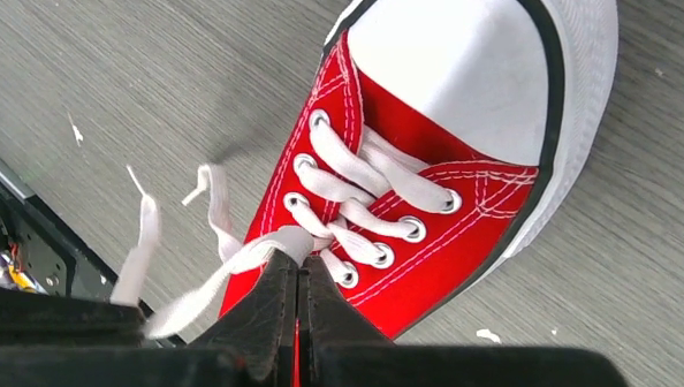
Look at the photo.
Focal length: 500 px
The actual distance between pixel (599, 73) and pixel (592, 60) is close to 0.6 centimetres.
The segment joining pixel (210, 103) and pixel (396, 238) has a length of 13.1 centimetres.
Pixel (579, 75) lies at roughly 12.4 centimetres from the camera.
Pixel (210, 103) lies at roughly 24.7 centimetres from the camera.
